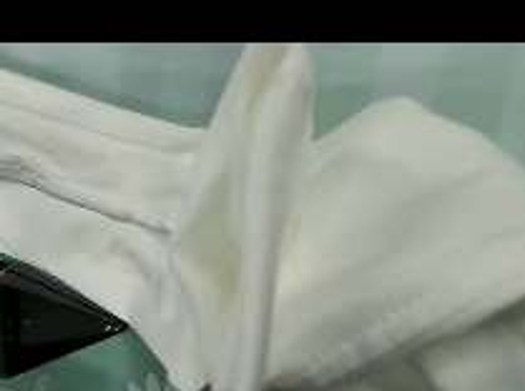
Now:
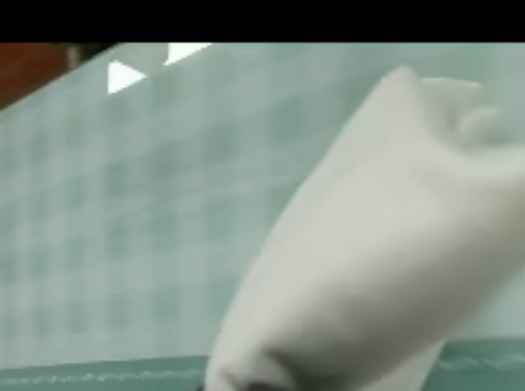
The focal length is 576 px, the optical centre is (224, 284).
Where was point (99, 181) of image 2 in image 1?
out of view
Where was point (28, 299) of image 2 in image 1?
out of view
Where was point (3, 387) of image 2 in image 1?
out of view
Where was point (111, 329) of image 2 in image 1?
out of view
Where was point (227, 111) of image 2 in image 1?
out of view
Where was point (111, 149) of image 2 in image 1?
out of view
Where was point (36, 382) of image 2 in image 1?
out of view
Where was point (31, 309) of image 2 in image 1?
out of view
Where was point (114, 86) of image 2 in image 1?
out of view
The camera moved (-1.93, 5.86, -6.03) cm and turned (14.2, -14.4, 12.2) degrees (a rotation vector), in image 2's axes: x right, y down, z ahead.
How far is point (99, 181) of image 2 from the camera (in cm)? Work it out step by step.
Match in image 1: out of view, so can't triangulate
Depth by eye ≈ 69.8 cm
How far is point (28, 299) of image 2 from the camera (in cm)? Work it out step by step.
Match in image 1: out of view, so can't triangulate
Depth by eye ≈ 78.8 cm
